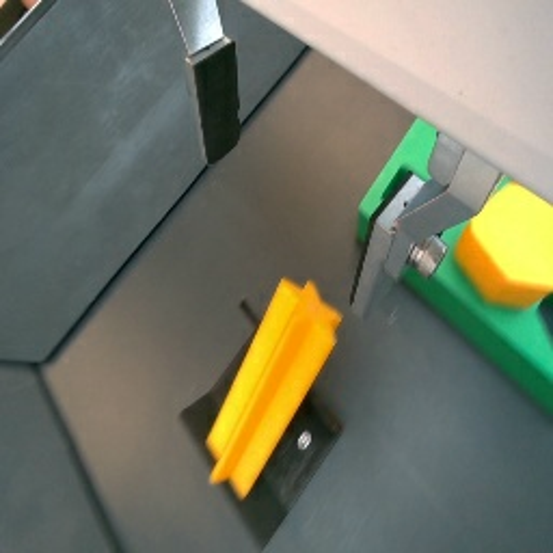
From the camera's viewpoint, the farther of the spot at pixel (193, 46) and the spot at pixel (268, 24) is the spot at pixel (268, 24).
Depth-wise, the spot at pixel (398, 374) exceeds the spot at pixel (484, 227) by 3 inches.
The distance between the camera and the spot at pixel (305, 277) comes out to 15 inches.
